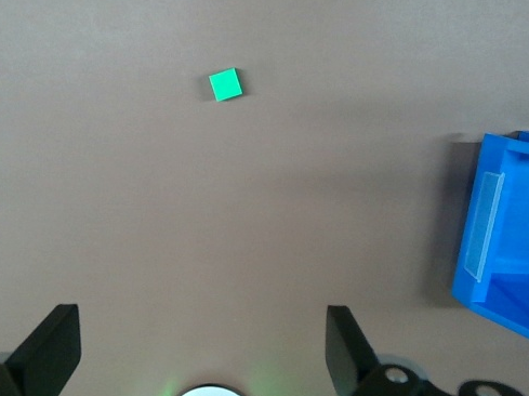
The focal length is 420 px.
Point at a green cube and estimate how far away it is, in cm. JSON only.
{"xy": [224, 86], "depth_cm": 54.6}
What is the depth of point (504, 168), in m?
0.527
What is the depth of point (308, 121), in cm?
58.9
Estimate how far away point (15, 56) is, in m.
0.576
